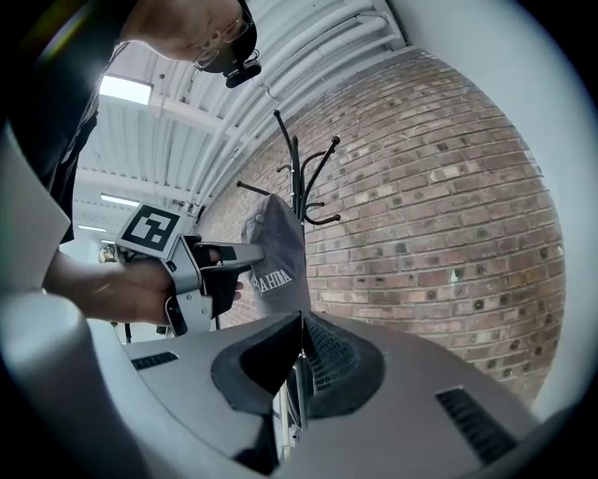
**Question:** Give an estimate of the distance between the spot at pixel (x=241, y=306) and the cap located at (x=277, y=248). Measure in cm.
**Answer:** Around 117.6 cm.

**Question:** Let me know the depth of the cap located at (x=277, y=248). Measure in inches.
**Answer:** Around 10.1 in.

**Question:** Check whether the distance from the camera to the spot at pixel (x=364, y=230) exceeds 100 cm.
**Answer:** No.

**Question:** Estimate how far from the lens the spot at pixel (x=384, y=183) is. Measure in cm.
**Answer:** Around 51.1 cm.

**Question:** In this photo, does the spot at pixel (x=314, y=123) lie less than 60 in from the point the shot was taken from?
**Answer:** Yes.

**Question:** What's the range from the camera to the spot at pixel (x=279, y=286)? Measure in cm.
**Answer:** Around 24.3 cm.

